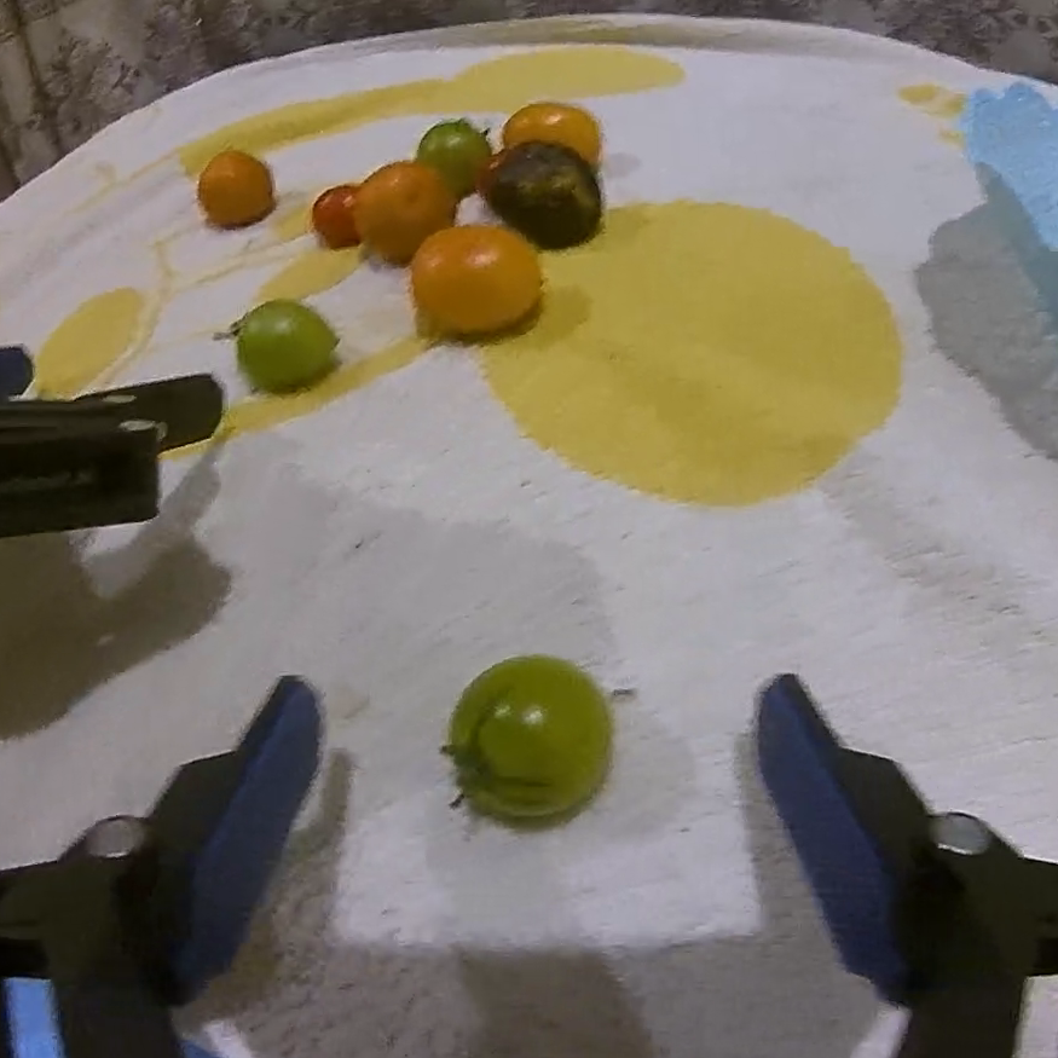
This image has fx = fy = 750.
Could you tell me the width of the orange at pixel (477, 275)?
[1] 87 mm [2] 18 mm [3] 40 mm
3
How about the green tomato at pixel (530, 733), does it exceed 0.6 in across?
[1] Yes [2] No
1
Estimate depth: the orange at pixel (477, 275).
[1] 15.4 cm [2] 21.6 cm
2
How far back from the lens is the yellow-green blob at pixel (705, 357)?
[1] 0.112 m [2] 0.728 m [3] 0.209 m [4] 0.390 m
3
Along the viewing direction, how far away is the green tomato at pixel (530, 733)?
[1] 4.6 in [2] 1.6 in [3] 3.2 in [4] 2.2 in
1
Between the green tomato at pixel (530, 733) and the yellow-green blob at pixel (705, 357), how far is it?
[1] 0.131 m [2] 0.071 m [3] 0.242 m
1
